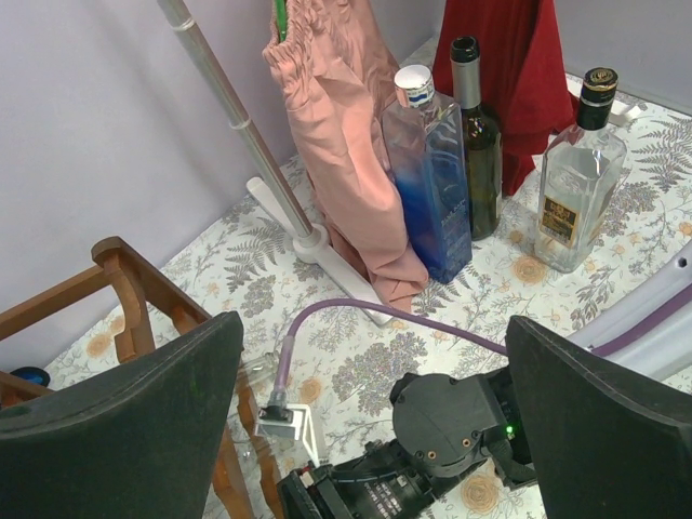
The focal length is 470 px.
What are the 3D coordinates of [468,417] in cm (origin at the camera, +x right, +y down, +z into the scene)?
(7.6, 9.8, 27.9)

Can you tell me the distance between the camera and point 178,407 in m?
0.105

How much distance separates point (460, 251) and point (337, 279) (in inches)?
7.09

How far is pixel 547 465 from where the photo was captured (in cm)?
10.9

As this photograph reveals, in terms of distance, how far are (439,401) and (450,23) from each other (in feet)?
1.961

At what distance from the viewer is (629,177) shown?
0.649 meters

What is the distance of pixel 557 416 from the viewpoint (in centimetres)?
10.3

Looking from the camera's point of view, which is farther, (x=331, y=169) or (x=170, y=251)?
(x=170, y=251)

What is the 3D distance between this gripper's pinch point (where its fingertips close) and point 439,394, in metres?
0.165

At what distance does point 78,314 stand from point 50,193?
208 mm

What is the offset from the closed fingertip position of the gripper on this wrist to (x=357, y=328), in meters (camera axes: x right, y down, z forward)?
(0.007, 0.074, 0.490)

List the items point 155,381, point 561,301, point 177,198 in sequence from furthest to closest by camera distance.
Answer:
point 177,198 > point 561,301 > point 155,381

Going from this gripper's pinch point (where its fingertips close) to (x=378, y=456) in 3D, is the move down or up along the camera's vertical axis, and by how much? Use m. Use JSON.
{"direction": "down", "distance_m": 0.129}

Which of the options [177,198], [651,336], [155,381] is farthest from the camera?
[177,198]

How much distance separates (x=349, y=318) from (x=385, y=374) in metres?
0.098

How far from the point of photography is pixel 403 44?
36.82 inches

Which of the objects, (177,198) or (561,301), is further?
(177,198)

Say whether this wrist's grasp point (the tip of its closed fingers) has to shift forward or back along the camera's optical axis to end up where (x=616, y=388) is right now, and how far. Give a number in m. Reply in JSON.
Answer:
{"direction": "back", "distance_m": 0.067}

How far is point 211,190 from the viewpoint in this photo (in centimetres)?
79.3

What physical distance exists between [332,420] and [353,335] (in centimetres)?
11.4

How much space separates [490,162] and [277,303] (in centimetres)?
36.0

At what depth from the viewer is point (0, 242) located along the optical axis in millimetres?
620

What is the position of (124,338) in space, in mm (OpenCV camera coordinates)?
(-183, 66, 400)

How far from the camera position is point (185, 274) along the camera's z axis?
77.6cm

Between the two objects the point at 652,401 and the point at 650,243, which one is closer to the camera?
the point at 652,401

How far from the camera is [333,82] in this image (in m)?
0.437

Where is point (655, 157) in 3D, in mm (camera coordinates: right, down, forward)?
(463, -153, 656)
